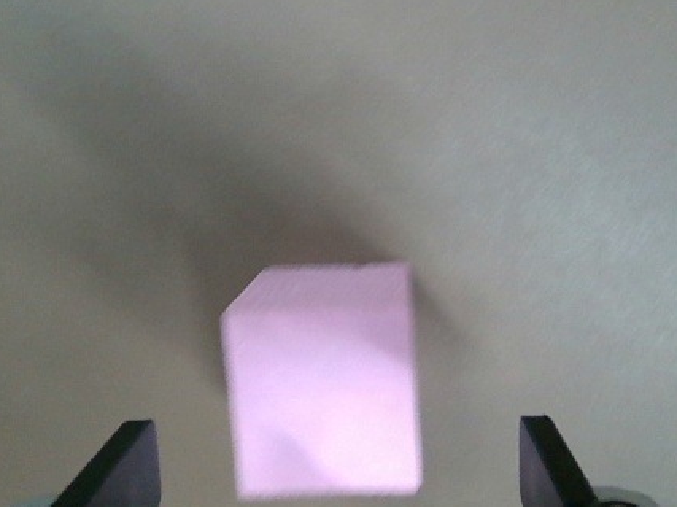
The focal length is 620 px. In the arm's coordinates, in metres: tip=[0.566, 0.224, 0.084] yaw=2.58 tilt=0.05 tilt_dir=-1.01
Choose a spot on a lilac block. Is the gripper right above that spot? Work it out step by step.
Lilac block: pixel (318, 337)
Where the gripper would land: (350, 376)
Error right in the picture ≈ -0.010 m
Error up in the picture ≈ 0.012 m
Picture right, in the arm's axes = (cos(yaw), sin(yaw)) = (cos(2.58), sin(2.58)) = (-0.846, 0.533)
Picture up, in the arm's axes = (-sin(yaw), cos(yaw)) = (-0.533, -0.846)
Move = error right · picture right + error up · picture up = -0.010 · (-0.846, 0.533) + 0.012 · (-0.533, -0.846) = (0.002, -0.015) m
New position = tip + move = (0.566, 0.224) + (0.002, -0.015) = (0.568, 0.209) m
Length of the move = √(0.002² + (-0.015)²) = 0.015 m
Lined up (within 0.02 m)? 0.015 < 0.02, so yes
